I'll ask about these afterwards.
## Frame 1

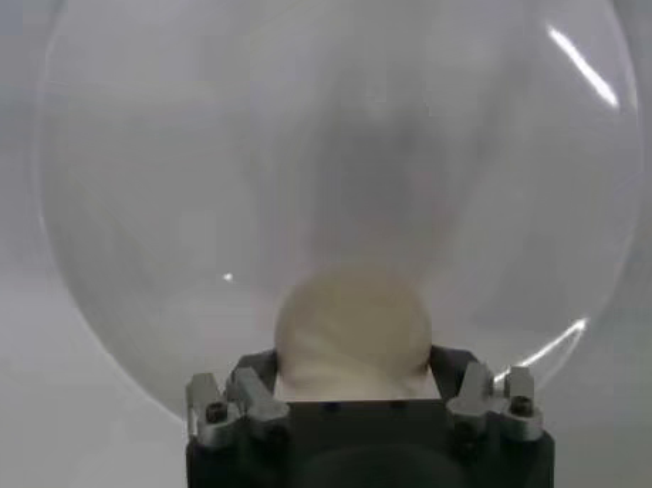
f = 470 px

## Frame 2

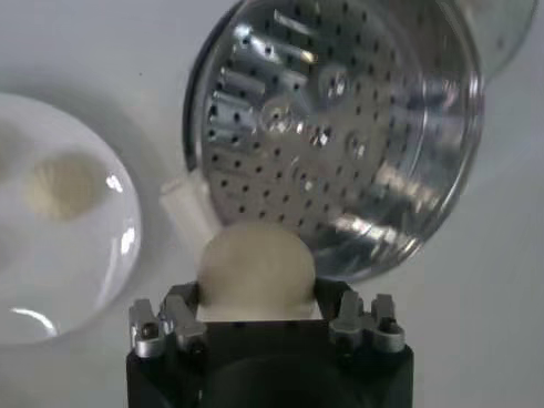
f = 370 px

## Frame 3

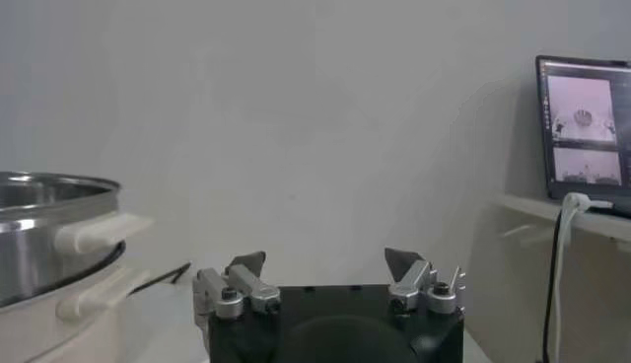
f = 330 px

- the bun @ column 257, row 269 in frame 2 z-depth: 22.5 centimetres
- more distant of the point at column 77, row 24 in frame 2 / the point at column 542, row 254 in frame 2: the point at column 542, row 254 in frame 2
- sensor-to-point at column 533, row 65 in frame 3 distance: 61.9 centimetres
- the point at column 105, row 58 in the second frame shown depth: 43.8 centimetres
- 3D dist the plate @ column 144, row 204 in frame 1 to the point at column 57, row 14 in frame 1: 10.6 centimetres
